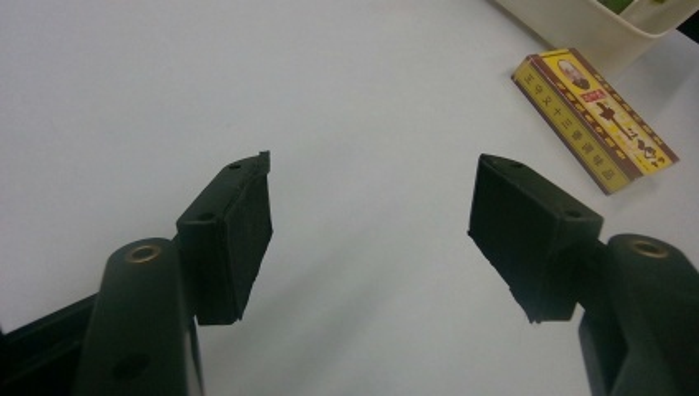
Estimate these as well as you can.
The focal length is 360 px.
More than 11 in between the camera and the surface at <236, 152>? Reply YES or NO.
NO
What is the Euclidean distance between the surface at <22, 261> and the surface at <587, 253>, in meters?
Estimated: 0.198 m.
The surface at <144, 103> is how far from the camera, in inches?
Estimated at 7.8 in.
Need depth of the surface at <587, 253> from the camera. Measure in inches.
Estimated at 3.0 in.
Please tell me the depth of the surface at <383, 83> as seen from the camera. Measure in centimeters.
Close to 25.5 cm.
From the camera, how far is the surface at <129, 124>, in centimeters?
I'd estimate 18.9 cm.
